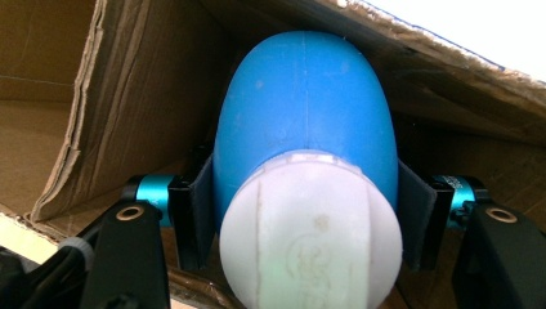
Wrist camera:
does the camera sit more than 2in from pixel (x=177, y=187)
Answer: yes
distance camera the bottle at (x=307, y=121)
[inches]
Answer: 3in
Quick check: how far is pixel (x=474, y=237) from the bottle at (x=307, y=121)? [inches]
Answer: 2in
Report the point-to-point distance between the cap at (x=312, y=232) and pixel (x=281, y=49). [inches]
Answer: 2in
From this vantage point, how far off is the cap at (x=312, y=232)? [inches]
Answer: 2in
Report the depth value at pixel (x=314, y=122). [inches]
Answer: 3in
